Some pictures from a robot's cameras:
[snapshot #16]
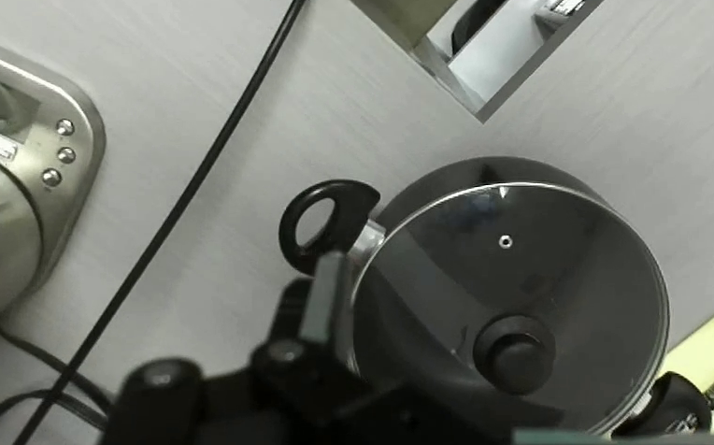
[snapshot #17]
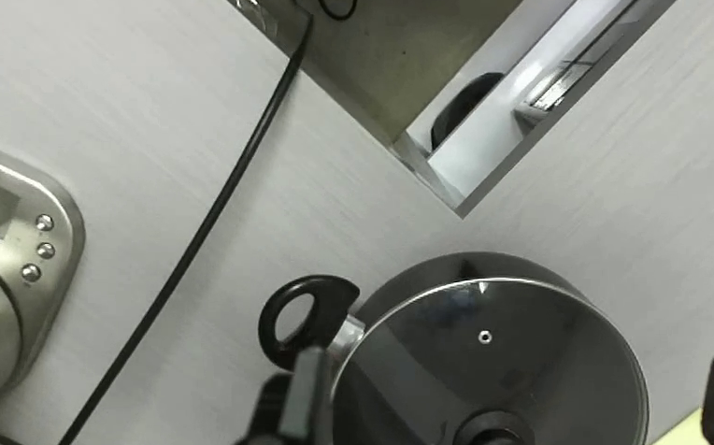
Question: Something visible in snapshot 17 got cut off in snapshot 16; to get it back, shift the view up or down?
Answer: up

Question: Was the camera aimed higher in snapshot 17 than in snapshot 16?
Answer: yes

